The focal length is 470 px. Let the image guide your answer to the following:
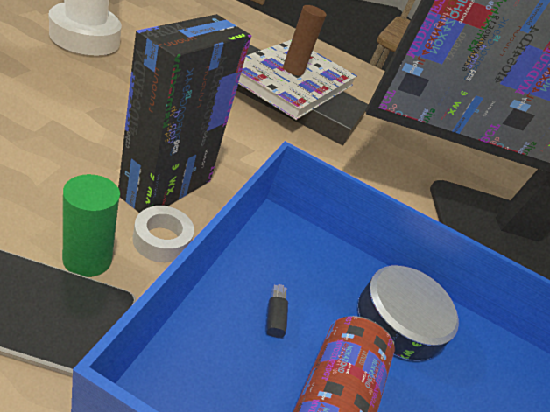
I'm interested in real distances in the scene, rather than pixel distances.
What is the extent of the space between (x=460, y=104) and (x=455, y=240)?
140 millimetres

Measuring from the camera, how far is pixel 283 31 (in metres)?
0.897

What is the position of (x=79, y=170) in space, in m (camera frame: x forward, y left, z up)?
(0.463, 0.194, 0.035)

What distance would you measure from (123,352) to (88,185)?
0.412ft

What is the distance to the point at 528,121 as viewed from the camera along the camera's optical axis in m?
0.491

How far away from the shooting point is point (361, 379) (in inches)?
12.61

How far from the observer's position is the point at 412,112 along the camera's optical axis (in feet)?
1.614

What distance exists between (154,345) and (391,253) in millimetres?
258

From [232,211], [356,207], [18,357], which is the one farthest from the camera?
[356,207]

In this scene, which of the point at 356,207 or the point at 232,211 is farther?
the point at 356,207

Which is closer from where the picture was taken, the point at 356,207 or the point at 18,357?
the point at 18,357

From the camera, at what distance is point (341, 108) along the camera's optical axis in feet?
2.200

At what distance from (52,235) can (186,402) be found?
0.185m

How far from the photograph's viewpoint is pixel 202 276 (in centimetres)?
41.0

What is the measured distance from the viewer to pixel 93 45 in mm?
611

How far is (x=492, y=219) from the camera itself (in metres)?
0.614

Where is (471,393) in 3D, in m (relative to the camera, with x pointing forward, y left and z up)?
(0.408, -0.170, -0.162)
